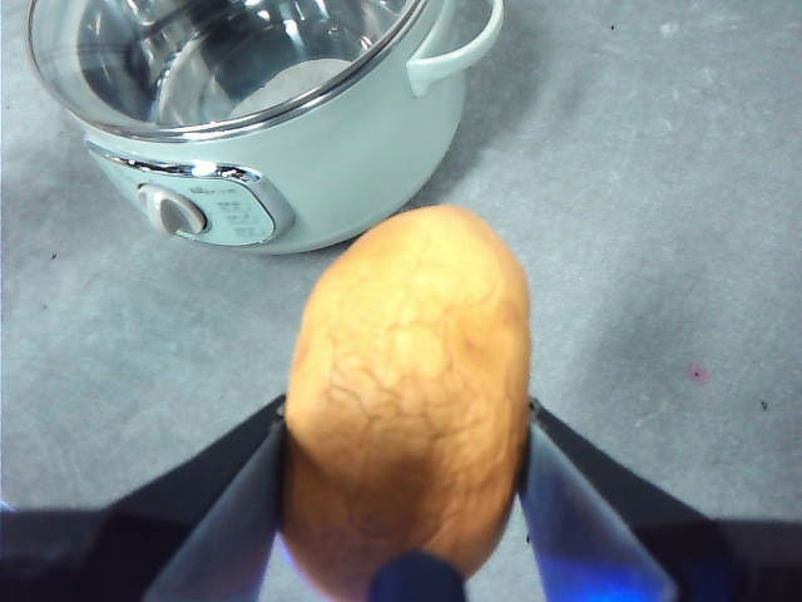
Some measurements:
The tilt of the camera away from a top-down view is 25 deg.
